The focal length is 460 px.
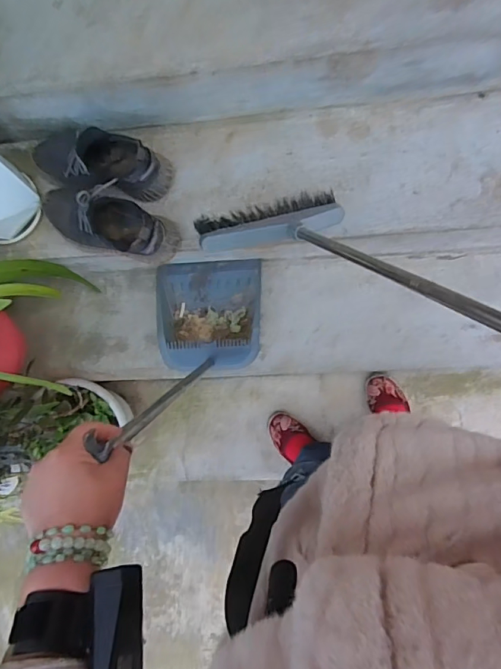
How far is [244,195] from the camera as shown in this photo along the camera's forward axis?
90.7 cm

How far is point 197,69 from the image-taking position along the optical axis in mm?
762

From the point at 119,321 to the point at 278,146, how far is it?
1.774 feet

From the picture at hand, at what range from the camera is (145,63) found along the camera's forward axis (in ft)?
2.507

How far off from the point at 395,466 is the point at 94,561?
0.235 metres

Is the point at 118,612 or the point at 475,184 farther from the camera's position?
the point at 475,184

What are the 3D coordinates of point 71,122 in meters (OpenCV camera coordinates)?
(-0.348, -0.411, 0.896)

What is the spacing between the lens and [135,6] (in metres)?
0.764

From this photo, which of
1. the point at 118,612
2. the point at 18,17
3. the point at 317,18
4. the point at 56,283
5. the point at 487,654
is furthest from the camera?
the point at 56,283

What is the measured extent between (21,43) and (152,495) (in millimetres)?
1254

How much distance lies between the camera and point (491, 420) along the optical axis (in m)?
1.180

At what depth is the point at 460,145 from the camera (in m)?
0.847

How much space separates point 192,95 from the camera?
0.822 m

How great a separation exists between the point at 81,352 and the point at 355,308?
66.5cm

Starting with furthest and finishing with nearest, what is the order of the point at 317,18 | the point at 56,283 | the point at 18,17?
the point at 56,283 > the point at 18,17 > the point at 317,18

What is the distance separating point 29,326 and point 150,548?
0.835 metres

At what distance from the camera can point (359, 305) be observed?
1019 millimetres

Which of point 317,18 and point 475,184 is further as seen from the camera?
point 475,184

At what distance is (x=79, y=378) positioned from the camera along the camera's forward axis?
44.35 inches

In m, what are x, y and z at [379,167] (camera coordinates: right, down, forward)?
(0.242, -0.313, 0.867)

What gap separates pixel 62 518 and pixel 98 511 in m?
0.027

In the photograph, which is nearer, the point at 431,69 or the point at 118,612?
the point at 118,612

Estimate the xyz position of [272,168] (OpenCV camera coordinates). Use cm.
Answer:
(4.2, -32.5, 90.4)
